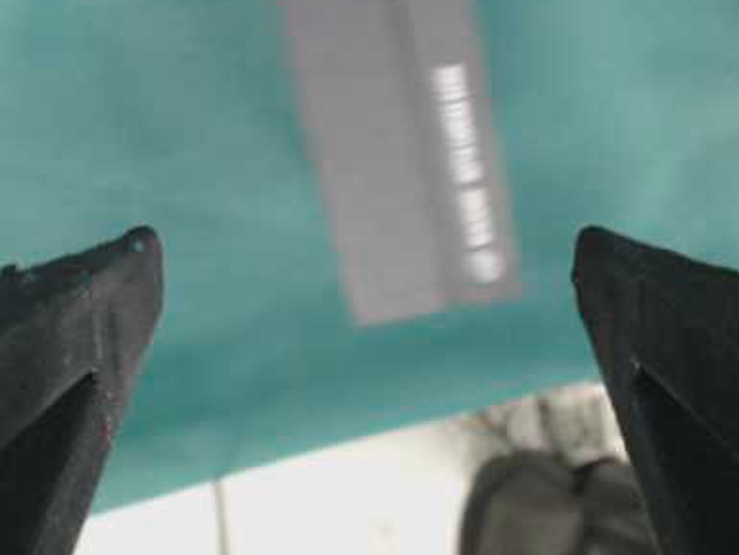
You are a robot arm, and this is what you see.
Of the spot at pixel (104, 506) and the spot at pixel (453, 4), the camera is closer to the spot at pixel (453, 4).
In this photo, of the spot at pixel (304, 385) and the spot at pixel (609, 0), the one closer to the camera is the spot at pixel (609, 0).
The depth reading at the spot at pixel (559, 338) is 507 millimeters.
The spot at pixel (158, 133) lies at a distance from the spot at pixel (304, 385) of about 127 millimeters.
